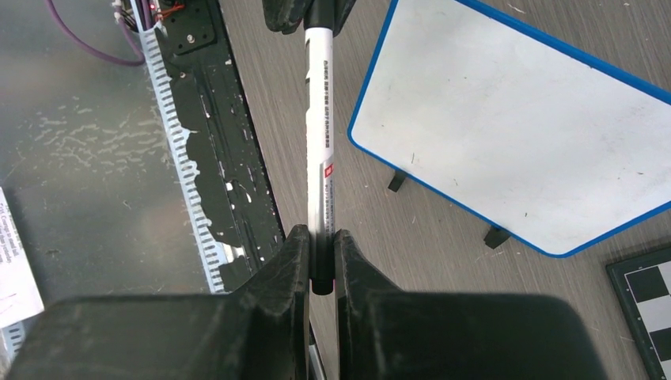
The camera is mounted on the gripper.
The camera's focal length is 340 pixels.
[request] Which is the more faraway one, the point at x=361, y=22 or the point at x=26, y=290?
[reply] the point at x=26, y=290
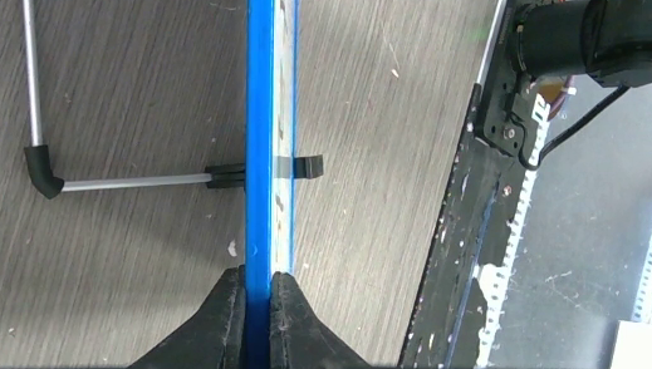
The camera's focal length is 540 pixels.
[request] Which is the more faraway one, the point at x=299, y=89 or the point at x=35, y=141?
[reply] the point at x=299, y=89
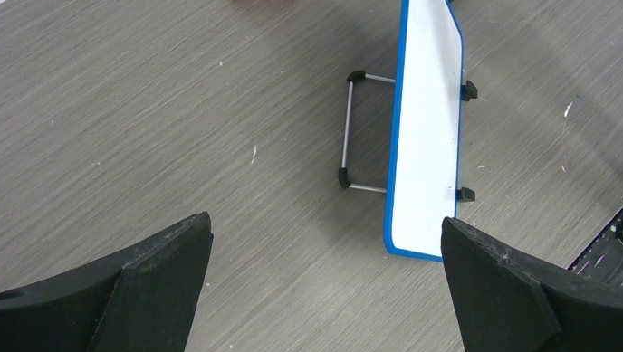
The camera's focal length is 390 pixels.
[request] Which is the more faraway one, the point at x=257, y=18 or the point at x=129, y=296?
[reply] the point at x=257, y=18
